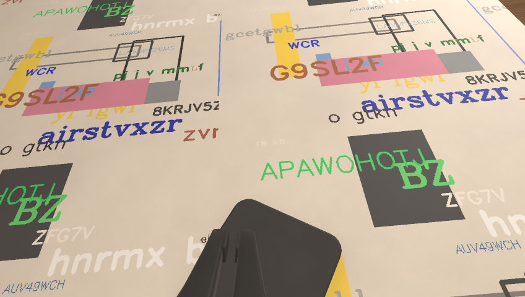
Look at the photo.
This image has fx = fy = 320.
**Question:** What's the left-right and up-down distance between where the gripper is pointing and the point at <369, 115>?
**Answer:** right: 0.100m; up: 0.033m

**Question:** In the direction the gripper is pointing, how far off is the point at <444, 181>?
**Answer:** 0.078m

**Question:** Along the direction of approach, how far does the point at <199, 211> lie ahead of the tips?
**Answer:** 0.073m

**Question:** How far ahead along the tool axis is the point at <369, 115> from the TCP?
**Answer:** 0.131m

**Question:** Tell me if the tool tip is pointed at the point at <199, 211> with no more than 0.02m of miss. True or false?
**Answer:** false

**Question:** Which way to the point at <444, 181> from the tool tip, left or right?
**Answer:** right

